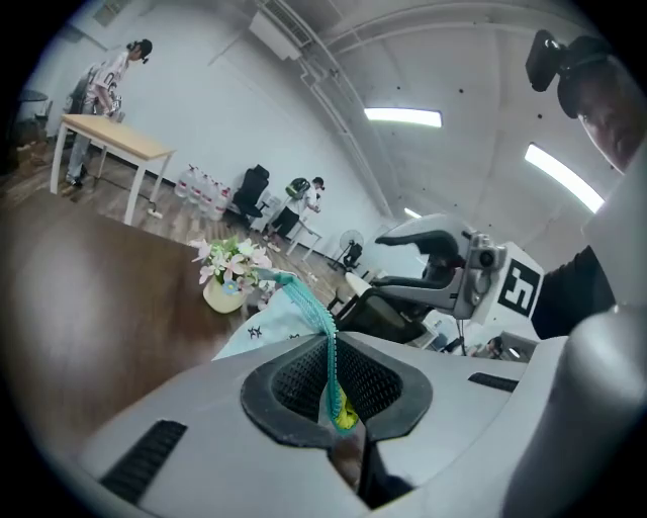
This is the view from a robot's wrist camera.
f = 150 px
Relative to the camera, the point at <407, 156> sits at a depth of 3.33 m.
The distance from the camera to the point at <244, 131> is 2.07 m.
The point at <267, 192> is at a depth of 3.00 m.
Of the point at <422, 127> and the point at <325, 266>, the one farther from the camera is the point at <325, 266>.
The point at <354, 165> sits 3.86 m from the camera.
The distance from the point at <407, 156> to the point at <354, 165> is 1.48 m.
